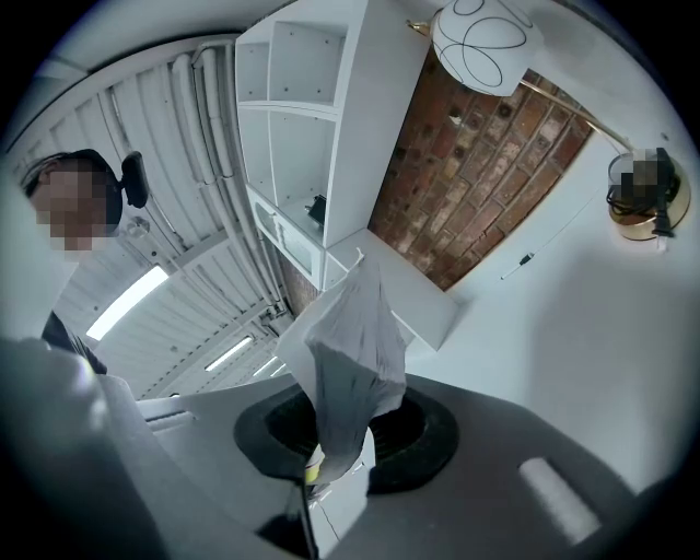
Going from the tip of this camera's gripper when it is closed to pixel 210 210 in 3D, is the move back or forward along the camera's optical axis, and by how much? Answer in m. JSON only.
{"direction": "forward", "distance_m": 1.180}

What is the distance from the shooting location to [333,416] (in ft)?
0.22

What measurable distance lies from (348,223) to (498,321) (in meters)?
0.56

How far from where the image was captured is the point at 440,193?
0.48 meters

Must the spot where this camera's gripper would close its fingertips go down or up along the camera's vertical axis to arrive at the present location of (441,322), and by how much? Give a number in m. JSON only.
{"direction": "down", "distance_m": 0.089}

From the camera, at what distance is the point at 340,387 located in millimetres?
63

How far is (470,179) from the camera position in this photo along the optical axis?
39.5 centimetres

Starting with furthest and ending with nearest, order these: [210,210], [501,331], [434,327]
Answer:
[210,210] → [434,327] → [501,331]

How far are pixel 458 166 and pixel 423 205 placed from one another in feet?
0.58

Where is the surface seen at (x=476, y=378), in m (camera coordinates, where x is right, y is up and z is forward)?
(0.319, -0.243, 0.324)

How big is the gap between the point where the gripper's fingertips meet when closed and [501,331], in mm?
453

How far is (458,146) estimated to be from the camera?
356 mm

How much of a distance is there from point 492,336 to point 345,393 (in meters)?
0.48

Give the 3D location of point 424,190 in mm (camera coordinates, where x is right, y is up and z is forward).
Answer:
(266, 327, 518)

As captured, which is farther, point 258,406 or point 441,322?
point 441,322

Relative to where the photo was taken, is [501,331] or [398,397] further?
[501,331]

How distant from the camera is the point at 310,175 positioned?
0.69m

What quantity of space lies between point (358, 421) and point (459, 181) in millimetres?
630

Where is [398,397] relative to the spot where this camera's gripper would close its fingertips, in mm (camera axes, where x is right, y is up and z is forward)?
(30, 0, -40)

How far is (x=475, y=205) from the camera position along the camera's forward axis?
0.41 metres

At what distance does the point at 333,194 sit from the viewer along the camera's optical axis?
0.46m

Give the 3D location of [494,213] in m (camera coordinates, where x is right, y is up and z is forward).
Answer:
(0.422, 0.201, 0.372)

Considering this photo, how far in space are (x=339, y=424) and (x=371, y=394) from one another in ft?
0.09

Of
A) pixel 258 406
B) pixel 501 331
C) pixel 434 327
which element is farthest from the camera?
pixel 434 327

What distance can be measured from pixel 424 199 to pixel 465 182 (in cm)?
15.1

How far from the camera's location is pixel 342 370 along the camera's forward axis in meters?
0.06
